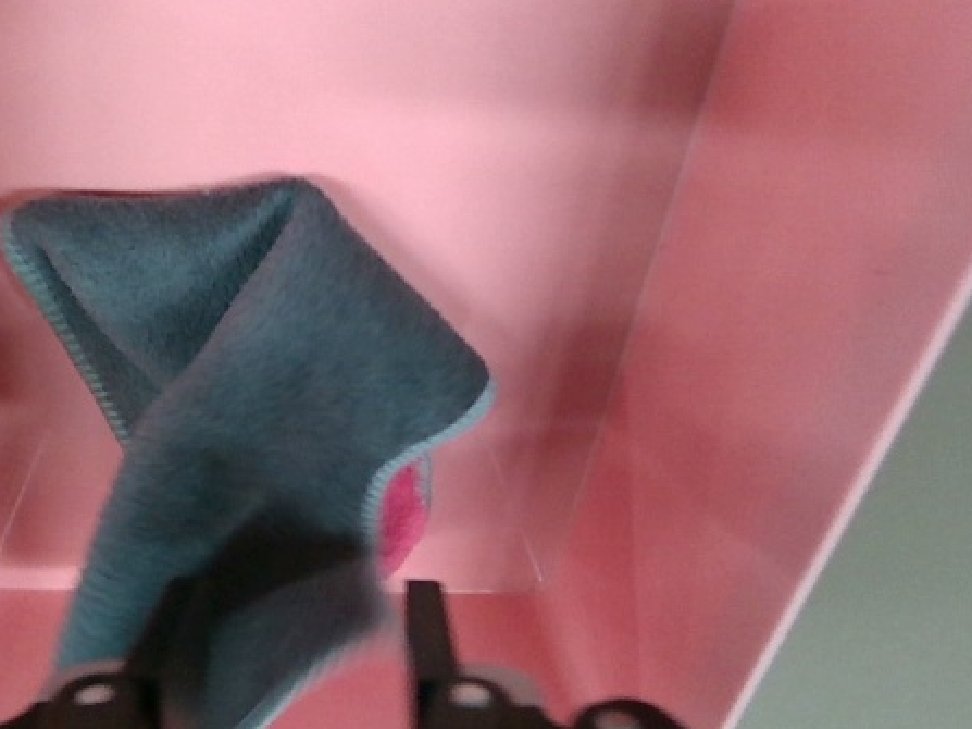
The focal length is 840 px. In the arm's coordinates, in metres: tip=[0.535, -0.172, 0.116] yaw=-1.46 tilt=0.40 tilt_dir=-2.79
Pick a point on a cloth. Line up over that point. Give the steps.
Cloth: at (246, 431)
Going straight down, the gripper lands at: (310, 629)
Offset right in the picture ≈ -0.011 m
Offset up in the picture ≈ 0.022 m
Picture right, in the arm's axes = (cos(yaw), sin(yaw)) = (cos(-1.46), sin(-1.46)) = (0.111, -0.994)
Picture up, in the arm's axes = (-sin(yaw), cos(yaw)) = (0.994, 0.111)
Move = offset right × picture right + offset up × picture up = -0.011 × (0.111, -0.994) + 0.022 × (0.994, 0.111) = (0.021, 0.013) m
Goal = tip + move = (0.535, -0.172) + (0.021, 0.013) = (0.556, -0.159) m
Length of the move = √(0.021² + 0.013²) = 0.025 m
Lined up already (within 0.02 m)? 0.025 ≥ 0.02, so no
